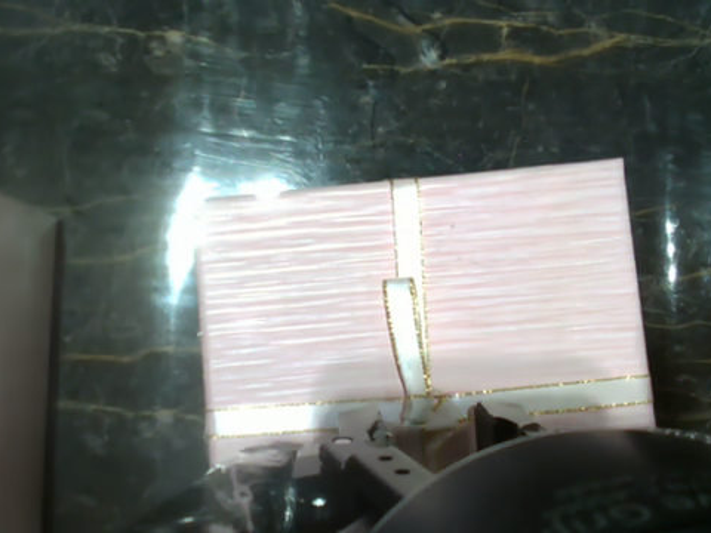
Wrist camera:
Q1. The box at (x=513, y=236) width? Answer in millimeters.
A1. ~77 millimeters.

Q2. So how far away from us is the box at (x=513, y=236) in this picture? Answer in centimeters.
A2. ~22.9 centimeters.

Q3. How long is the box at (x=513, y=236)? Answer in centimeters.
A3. ~15.0 centimeters.

